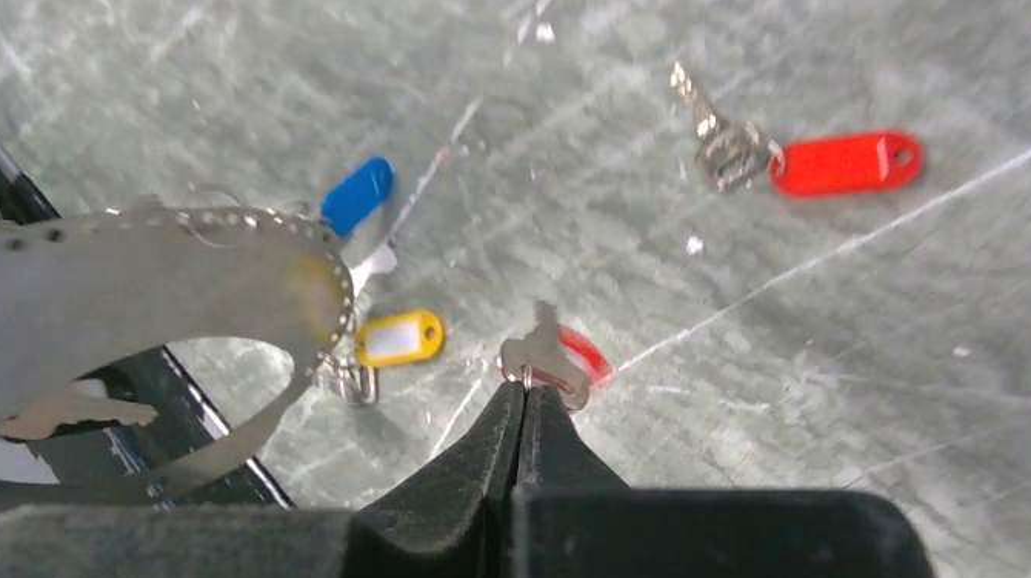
Can I get the width of the red-headed key @ <854, 163>?
Answer: 0.02 m
Which is the far one, the yellow tag @ <402, 338> or the red-headed key @ <854, 163>?
a: the red-headed key b: the yellow tag
Answer: b: the yellow tag
Calculate the distance from the blue tag @ <360, 192> to the yellow tag @ <402, 338>.
a: 0.02 m b: 0.04 m c: 0.13 m d: 0.07 m
Answer: d: 0.07 m
Say the depth of the blue tag @ <360, 192>.
a: 0.42 m b: 0.30 m
Answer: b: 0.30 m
